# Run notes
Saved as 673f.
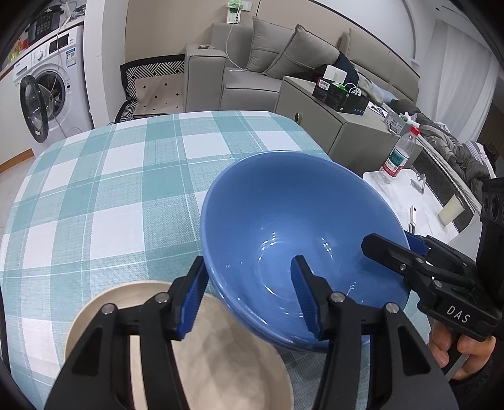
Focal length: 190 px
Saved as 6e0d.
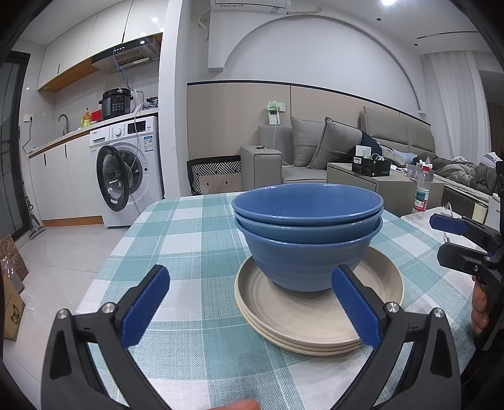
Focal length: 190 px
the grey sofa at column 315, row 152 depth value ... 1523 millimeters.
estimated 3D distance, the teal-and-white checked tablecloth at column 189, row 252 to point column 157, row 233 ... 115 millimeters.
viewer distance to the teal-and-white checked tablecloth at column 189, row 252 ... 319 millimeters.
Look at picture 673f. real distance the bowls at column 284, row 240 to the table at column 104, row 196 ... 251 millimeters.
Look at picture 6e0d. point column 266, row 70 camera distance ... 1605 millimeters.
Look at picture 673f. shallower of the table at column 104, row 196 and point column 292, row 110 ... The table at column 104, row 196.
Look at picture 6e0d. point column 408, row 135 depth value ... 1905 millimeters.
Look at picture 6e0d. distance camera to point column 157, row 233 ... 381 millimeters.
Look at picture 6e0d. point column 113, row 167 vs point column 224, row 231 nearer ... Point column 224, row 231.
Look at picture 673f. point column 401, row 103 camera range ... 1105 millimeters.
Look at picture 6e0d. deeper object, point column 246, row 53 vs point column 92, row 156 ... Point column 246, row 53.
